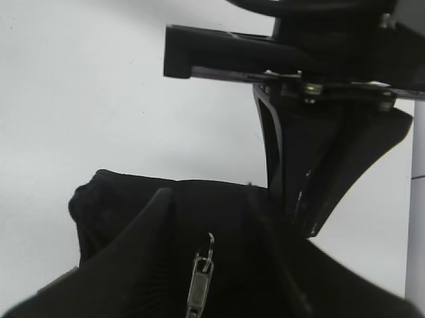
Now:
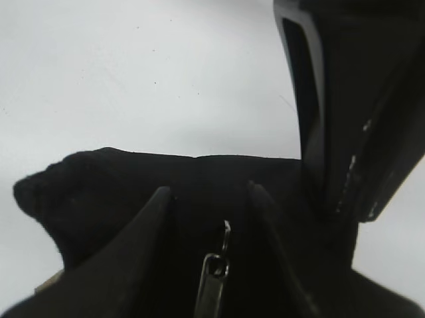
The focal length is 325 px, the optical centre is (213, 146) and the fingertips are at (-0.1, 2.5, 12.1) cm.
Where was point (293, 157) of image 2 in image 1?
[261, 186]
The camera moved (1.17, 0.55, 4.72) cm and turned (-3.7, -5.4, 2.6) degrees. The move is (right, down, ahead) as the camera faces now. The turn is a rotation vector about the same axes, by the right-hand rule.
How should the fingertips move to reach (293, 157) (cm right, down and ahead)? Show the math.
Match in image 1: (261, 186)
Lens distortion: small
Without the rotation = (261, 186) rotated by (3.7, 5.4, -2.6) degrees = (294, 162)
Disparity in y = 162 - 157 = 5 px, too small to triangulate
Depth by eye ~ 35.2 cm
Right of the camera = (x - centre x) * depth / focal length = (293 - 213) * 35.2 / 325 = 8.7 cm
Down from the camera = (y - centre y) * depth / focal length = (157 - 146) * 35.2 / 325 = 1.2 cm
Offset = (right, down, depth) - fingertips = (8.7, 1.2, 35.2) - (-0.1, 2.5, 12.1) = (8.8, -1.3, 23.1) cm
Between the fingers? no
